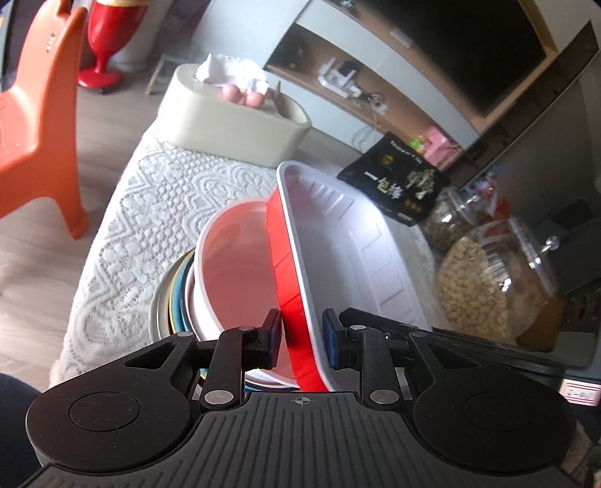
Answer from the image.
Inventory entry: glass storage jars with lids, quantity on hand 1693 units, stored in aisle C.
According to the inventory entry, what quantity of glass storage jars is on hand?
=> 1693 units
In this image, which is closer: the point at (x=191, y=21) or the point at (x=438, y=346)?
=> point at (x=438, y=346)
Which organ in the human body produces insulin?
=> The pancreas
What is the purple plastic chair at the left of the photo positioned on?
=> The chair is orange, and it stands on the floor.
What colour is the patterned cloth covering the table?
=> White
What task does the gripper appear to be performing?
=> The gripper appears to be handling a tray with a red side at a stack of round containers.
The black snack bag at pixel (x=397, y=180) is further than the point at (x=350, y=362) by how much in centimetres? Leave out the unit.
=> 47.4
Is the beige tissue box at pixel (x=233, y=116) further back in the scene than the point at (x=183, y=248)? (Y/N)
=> Y
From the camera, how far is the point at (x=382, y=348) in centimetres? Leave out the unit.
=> 8.5
